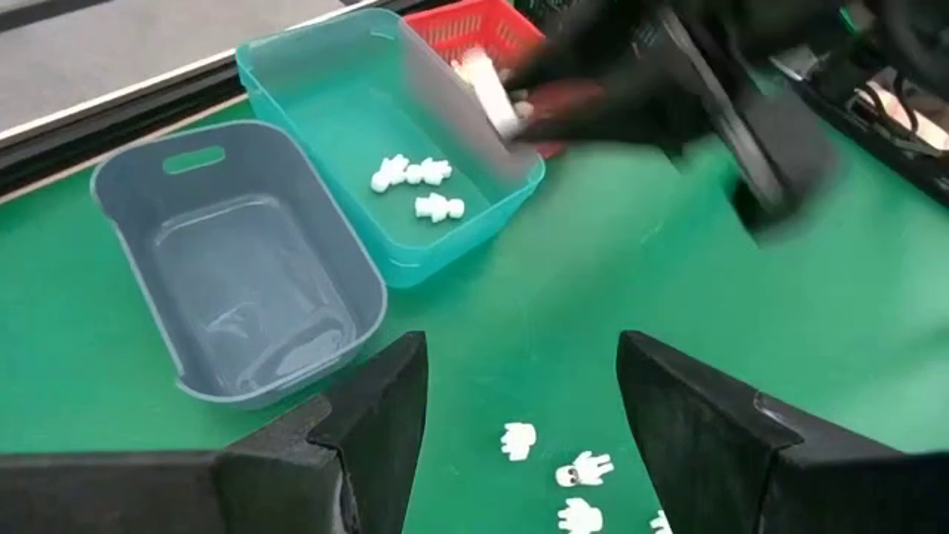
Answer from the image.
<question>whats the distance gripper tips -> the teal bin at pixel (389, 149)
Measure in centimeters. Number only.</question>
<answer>30.3</answer>
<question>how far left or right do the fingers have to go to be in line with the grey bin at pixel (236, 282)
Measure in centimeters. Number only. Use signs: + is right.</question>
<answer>-15.8</answer>
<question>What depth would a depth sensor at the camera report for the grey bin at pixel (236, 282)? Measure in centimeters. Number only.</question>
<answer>29.0</answer>
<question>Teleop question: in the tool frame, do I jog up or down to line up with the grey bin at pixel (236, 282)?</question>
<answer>down</answer>
